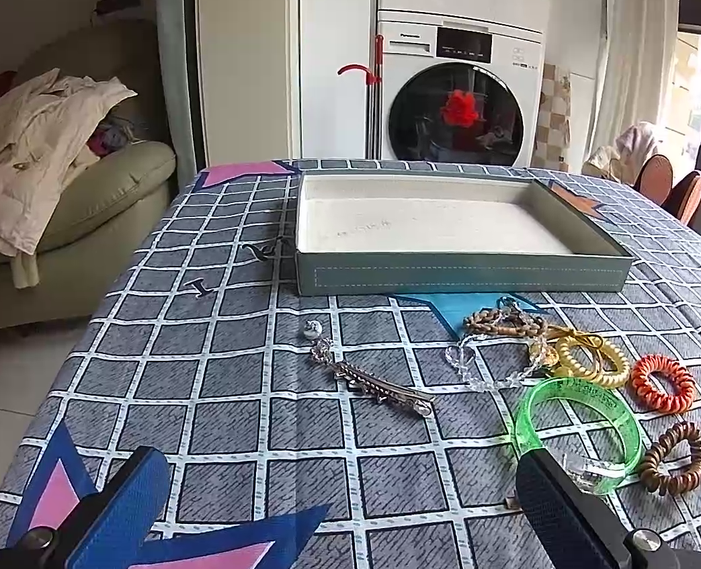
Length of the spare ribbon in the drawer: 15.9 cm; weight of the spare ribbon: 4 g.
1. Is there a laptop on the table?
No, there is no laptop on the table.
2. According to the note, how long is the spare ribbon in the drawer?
The spare ribbon in the drawer is 15.9 cm long.
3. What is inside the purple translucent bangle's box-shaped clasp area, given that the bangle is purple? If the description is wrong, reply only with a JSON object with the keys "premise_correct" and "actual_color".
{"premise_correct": false, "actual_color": "green"}
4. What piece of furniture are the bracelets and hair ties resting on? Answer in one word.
Table
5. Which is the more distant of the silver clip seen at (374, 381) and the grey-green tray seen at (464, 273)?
the grey-green tray
